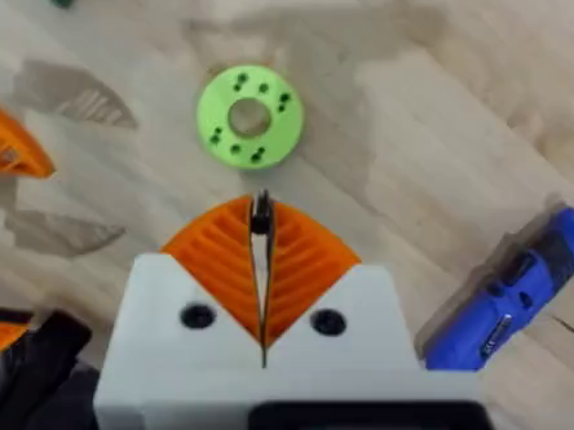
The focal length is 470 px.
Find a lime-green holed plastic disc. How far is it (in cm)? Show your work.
Position in the image: (246, 81)
Edges: (198, 117), (303, 117)
Apparent size = 303 - 198 = 105 px
Real size: about 8.8 cm
Distance from the camera = focal length * real size / apparent size = 470 * 8.8 / 105 = 39.4 cm
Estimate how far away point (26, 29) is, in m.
0.39
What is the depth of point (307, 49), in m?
0.39
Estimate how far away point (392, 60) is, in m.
0.40
